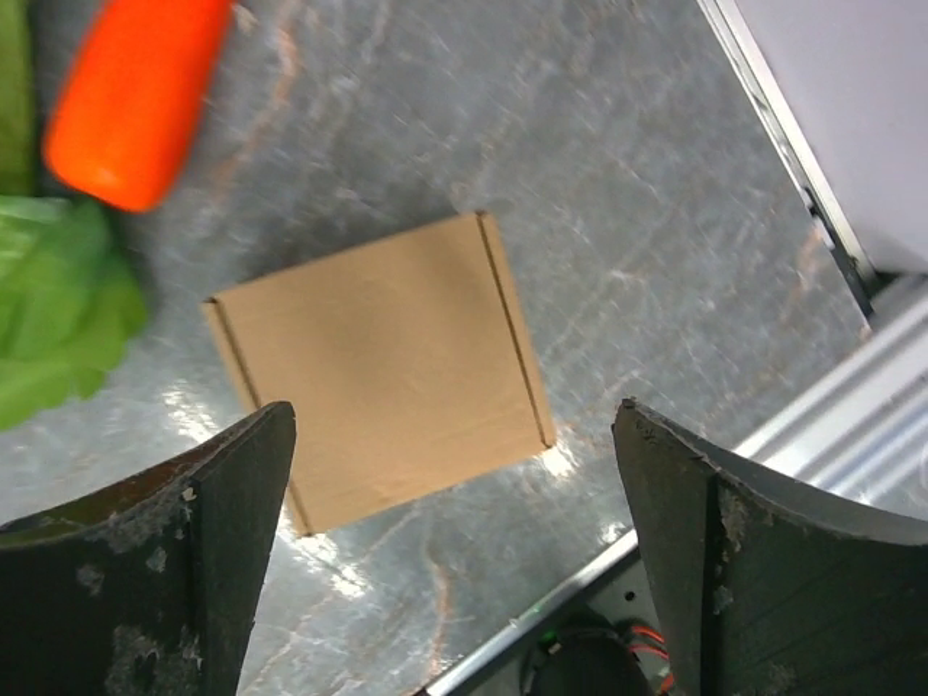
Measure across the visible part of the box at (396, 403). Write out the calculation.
Real size ≈ 10.0 cm
Endpoints: (344, 252), (427, 492)
Size in the image = sqrt((427 - 344)^2 + (492 - 252)^2) = 254 px
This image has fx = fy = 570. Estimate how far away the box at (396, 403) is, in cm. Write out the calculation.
Distance from the camera = focal length * real size / size in the image = 570 * 10.0 / 254 = 22.4 cm
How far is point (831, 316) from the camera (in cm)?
31.9
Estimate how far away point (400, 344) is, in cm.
21.8
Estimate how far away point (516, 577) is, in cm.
31.4
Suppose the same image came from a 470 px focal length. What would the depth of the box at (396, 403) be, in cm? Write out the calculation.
Distance from the camera = focal length * real size / size in the image = 470 * 10.0 / 254 = 18.5 cm
